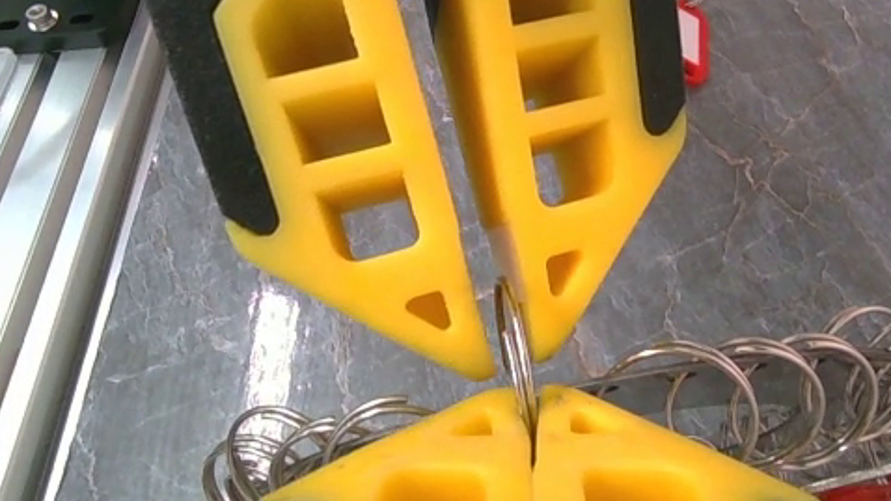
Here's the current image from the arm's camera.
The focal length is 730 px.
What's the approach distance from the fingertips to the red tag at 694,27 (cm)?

24.7

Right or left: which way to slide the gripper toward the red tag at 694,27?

right

